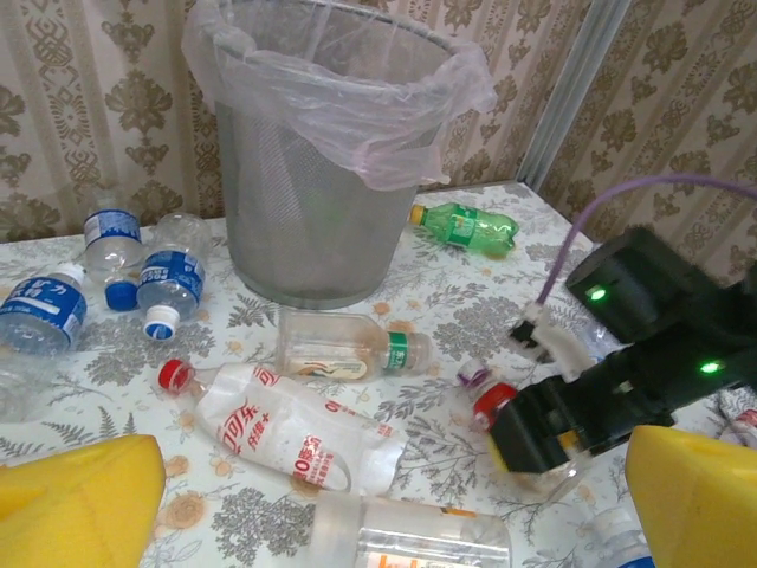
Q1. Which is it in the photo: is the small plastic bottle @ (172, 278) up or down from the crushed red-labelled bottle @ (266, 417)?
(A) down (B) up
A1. (B)

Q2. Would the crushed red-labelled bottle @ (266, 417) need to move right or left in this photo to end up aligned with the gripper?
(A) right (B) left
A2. (A)

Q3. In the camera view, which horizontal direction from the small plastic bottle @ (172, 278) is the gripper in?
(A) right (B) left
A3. (A)

